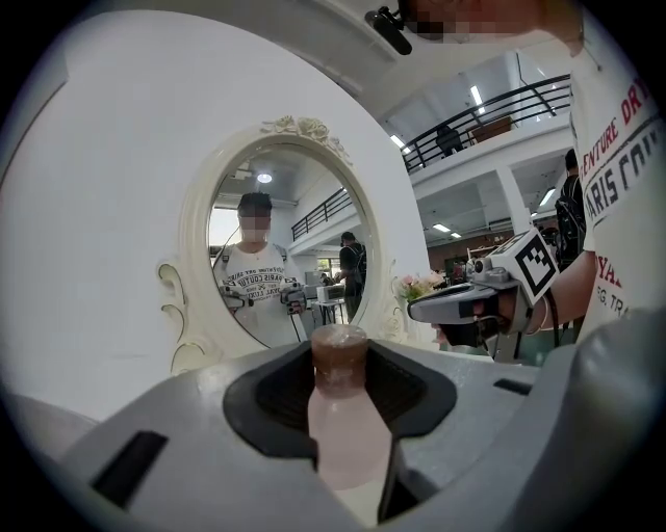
Q: How much larger is the depth of the surface at (317, 184) than that of the surface at (481, 264) (centimetres)?
A: 27.9 cm
Q: How far back from the lens is the surface at (378, 240) (centimetres)?
A: 51.3 cm
Q: Find the brown cap and give the pixel.
A: (340, 353)
